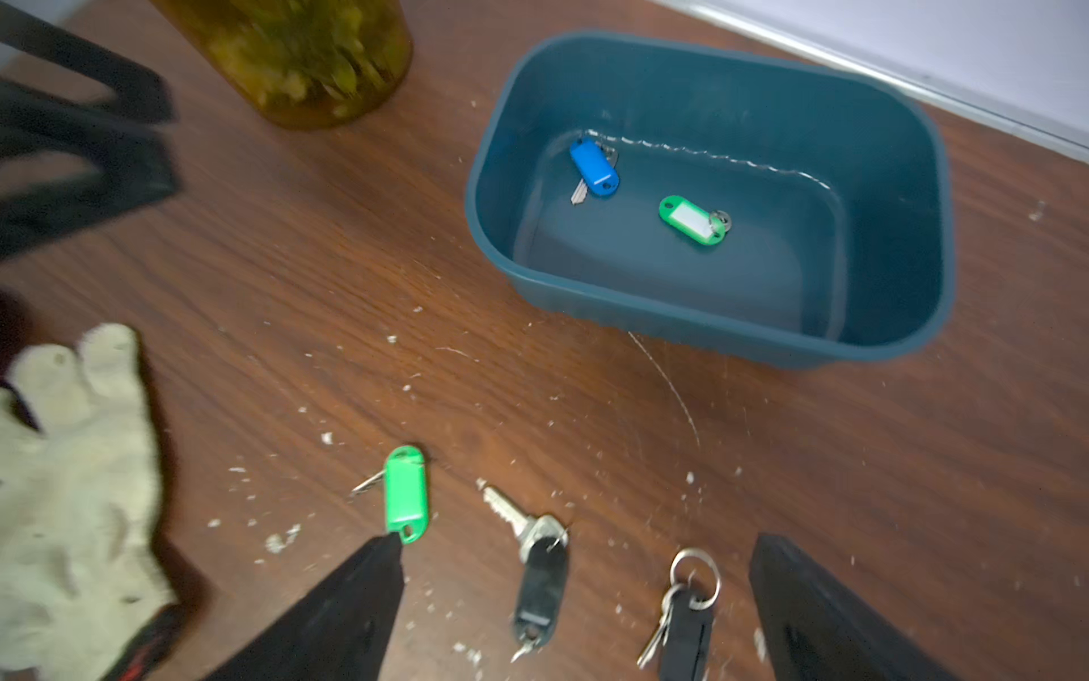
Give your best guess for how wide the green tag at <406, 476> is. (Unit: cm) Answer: 2.4 centimetres
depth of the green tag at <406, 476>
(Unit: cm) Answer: 22.5 centimetres
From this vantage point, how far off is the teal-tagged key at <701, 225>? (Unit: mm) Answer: 265 millimetres
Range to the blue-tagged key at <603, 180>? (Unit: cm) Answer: 28.4 centimetres
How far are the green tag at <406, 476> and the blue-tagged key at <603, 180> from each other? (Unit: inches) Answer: 9.1 inches
